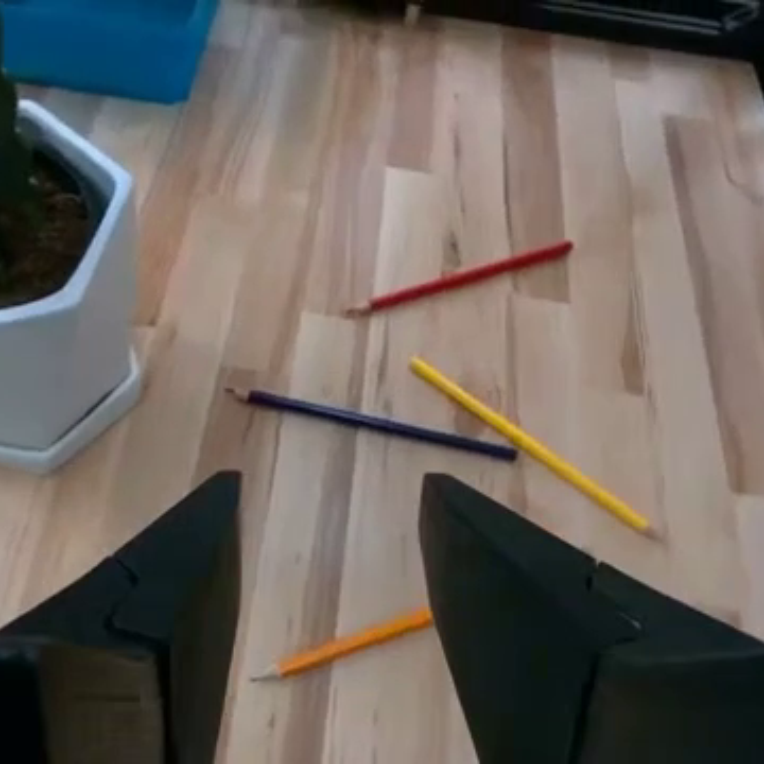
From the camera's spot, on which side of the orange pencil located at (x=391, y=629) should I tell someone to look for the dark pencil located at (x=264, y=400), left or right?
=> Left.
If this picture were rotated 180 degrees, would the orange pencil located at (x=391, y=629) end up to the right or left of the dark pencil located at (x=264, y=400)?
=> Left.
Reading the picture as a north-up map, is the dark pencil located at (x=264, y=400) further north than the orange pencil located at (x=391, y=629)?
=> Yes.
